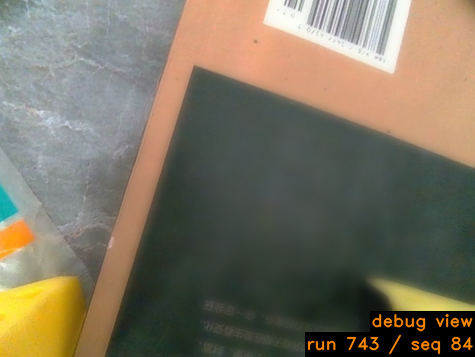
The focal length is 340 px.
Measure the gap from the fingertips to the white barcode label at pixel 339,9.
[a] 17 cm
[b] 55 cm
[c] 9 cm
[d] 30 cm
[c]
